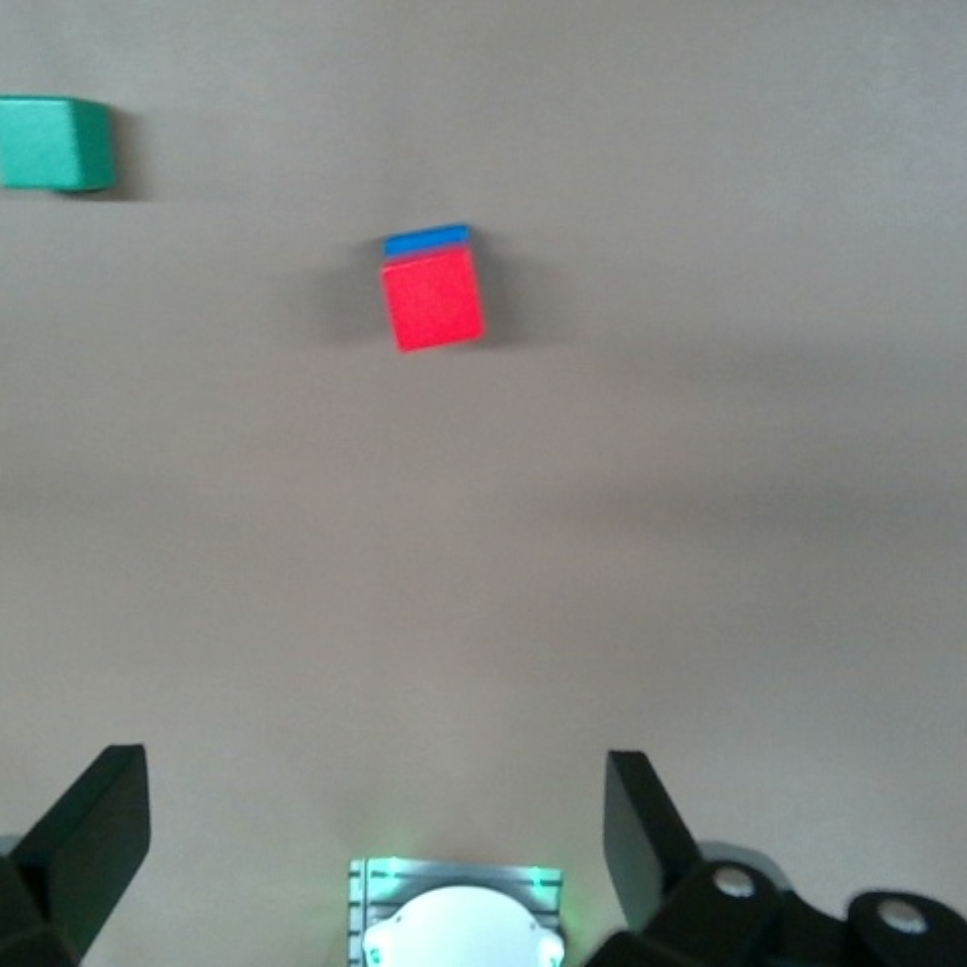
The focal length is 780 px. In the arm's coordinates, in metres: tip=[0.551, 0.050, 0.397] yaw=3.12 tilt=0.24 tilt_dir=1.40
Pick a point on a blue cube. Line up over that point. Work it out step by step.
Blue cube: at (426, 242)
Going straight down, the gripper lands at: (433, 373)
Offset right in the image ≈ -0.002 m
Offset up in the image ≈ 0.089 m
Image right, in the arm's axes = (cos(yaw), sin(yaw)) = (cos(3.12), sin(3.12)) = (-1.000, 0.022)
Image up, in the arm's axes = (-sin(yaw), cos(yaw)) = (-0.022, -1.000)
Move = offset right · image right + offset up · image up = -0.002 · (-1.000, 0.022) + 0.089 · (-0.022, -1.000) = (0.000, -0.089) m
New position = tip + move = (0.551, 0.050) + (0.000, -0.089) = (0.551, -0.039) m
Length of the move = √(0.000² + (-0.089)²) = 0.089 m
Lined up to begin with (within 0.02 m)? 0.089 ≥ 0.02, so no
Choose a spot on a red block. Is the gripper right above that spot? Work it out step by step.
Red block: at (432, 301)
Going straight down, the gripper lands at: (433, 373)
Offset right in the image ≈ 0.002 m
Offset up in the image ≈ 0.060 m
Image right, in the arm's axes = (cos(yaw), sin(yaw)) = (cos(3.12), sin(3.12)) = (-1.000, 0.022)
Image up, in the arm's axes = (-sin(yaw), cos(yaw)) = (-0.022, -1.000)
Move = offset right · image right + offset up · image up = 0.002 · (-1.000, 0.022) + 0.060 · (-0.022, -1.000) = (-0.003, -0.060) m
New position = tip + move = (0.551, 0.050) + (-0.003, -0.060) = (0.548, -0.010) m
Length of the move = √((-0.003)² + (-0.060)²) = 0.060 m
Lined up (within 0.02 m)? 0.060 ≥ 0.02, so no
